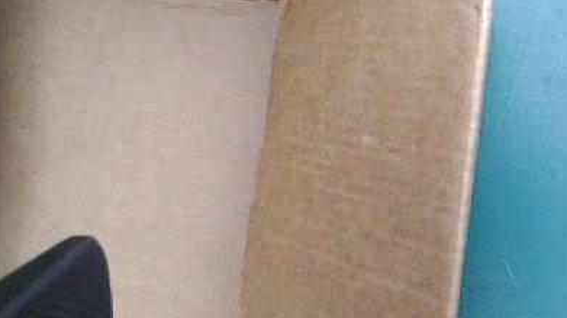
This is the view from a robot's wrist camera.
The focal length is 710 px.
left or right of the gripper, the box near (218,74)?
Left.
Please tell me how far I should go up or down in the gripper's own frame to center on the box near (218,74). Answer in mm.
24 mm down.
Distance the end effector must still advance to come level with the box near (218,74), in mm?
189 mm forward.
